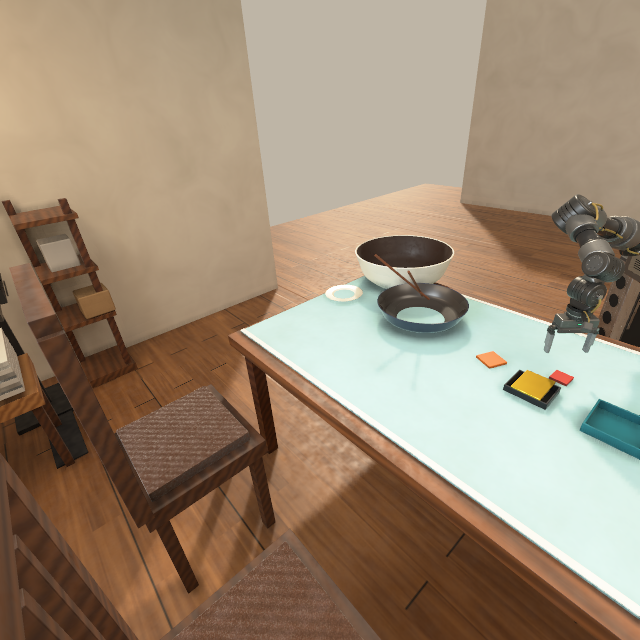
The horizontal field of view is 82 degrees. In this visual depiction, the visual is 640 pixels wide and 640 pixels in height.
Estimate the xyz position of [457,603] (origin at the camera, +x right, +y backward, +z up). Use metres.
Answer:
(0.491, -1.299, -1.013)

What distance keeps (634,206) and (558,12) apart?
253.9 centimetres

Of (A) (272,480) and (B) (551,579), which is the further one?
(A) (272,480)

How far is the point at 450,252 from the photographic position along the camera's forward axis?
6.128ft

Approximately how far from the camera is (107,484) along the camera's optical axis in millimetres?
1812

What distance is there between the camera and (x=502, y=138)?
538.6cm

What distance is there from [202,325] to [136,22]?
208.0cm

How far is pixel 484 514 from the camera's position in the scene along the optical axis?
2.767ft

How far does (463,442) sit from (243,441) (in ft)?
2.450

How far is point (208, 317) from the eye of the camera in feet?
10.644

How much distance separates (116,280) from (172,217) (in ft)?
2.046

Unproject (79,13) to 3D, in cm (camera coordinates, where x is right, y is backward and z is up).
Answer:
(-135.9, -205.5, 173.2)

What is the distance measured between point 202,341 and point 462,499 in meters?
2.414

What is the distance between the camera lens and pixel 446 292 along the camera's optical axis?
5.461 ft

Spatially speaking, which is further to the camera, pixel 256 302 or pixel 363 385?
pixel 256 302

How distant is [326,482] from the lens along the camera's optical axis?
5.737 feet

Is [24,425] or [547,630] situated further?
[24,425]

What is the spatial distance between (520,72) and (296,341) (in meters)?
5.604

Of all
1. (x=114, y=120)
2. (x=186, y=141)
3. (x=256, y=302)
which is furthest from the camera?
(x=256, y=302)

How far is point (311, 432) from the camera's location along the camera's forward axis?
2024 millimetres

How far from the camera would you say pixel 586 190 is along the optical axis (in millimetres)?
4856

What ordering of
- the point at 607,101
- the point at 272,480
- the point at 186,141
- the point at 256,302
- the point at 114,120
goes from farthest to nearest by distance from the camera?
the point at 607,101 → the point at 256,302 → the point at 186,141 → the point at 114,120 → the point at 272,480

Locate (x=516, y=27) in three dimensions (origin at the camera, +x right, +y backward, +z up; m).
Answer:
(2.580, -4.774, 3.840)
